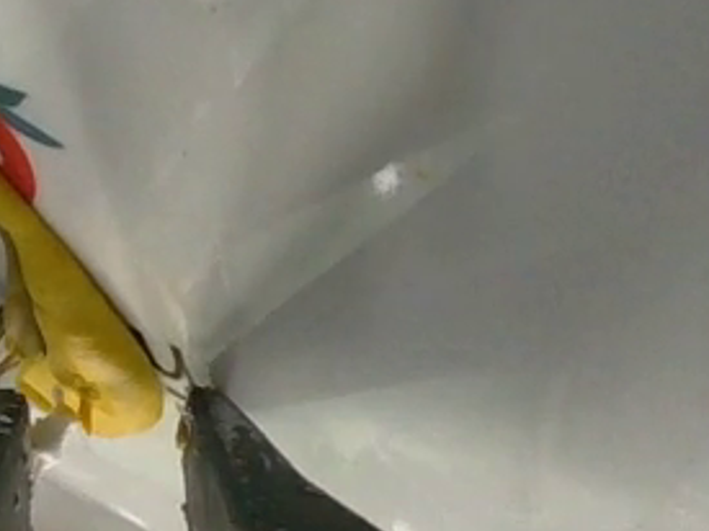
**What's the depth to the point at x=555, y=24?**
6.6 centimeters

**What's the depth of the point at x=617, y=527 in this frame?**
10.9 centimeters

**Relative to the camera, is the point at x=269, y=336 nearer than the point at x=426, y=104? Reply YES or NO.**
NO

